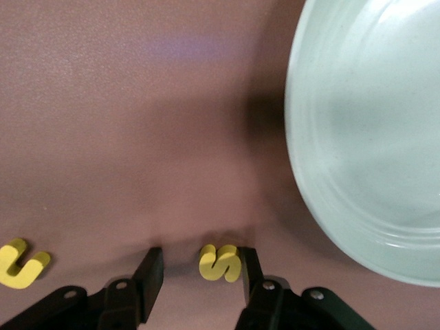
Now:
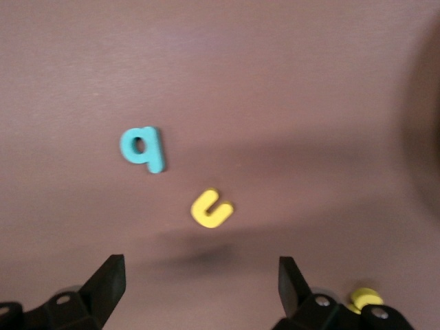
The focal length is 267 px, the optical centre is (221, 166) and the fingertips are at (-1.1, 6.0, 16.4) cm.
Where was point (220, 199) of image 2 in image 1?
[28, 253]
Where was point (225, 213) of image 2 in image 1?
[35, 270]
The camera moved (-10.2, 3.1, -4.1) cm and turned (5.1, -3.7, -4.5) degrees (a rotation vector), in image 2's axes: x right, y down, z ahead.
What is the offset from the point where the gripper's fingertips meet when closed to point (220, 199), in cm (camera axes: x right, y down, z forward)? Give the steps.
In image 1: (28, 253)
Lens distortion: small
With the camera's turn undone = (28, 253) rotated by (-5.1, 3.7, 4.5) degrees = (41, 261)
Shift in x = 41 − 220 = -179 px
Pixels from centre = 41 − 221 = -180 px
Depth = (focal length × move right − pixels from centre × move ahead) / shift = (267 × (-10.2) − (-180) × (-4.1)) / (-179) = (-2723.4 − 738) / (-179) = -3461.4 / (-179) = 19.3 cm
Right of the camera = (x − centre x) × depth / focal length = (220 − 221) × 19.3 / 267 = -0.1 cm
Down from the camera = (y − centre y) × depth / focal length = (199 − 166) × 19.3 / 267 = 2.4 cm
From the fingertips = (right, down, depth) − fingertips = (-0.1, 2.4, 19.3) − (-1.1, 6.0, 16.4) = (1.0, -3.6, 2.9) cm
Is that point where the fingertips would close? no
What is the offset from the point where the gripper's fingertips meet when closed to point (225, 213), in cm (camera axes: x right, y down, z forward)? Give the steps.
In image 1: (35, 270)
Lens distortion: small
With the camera's turn undone = (35, 270) rotated by (-5.1, 3.7, 4.5) degrees = (45, 279)
Shift in x = 45 − 225 = -180 px
Pixels from centre = 45 − 221 = -176 px
Depth = (focal length × move right − pixels from centre × move ahead) / shift = (267 × (-10.2) − (-176) × (-4.1)) / (-180) = (-2723.4 − 721.6) / (-180) = -3445 / (-180) = 19.1 cm
Right of the camera = (x − centre x) × depth / focal length = (225 − 221) × 19.1 / 267 = 0.3 cm
Down from the camera = (y − centre y) × depth / focal length = (213 − 166) × 19.1 / 267 = 3.4 cm
From the fingertips = (right, down, depth) − fingertips = (0.3, 3.4, 19.1) − (-1.1, 6.0, 16.4) = (1.4, -2.6, 2.7) cm
Is that point where the fingertips would close? no
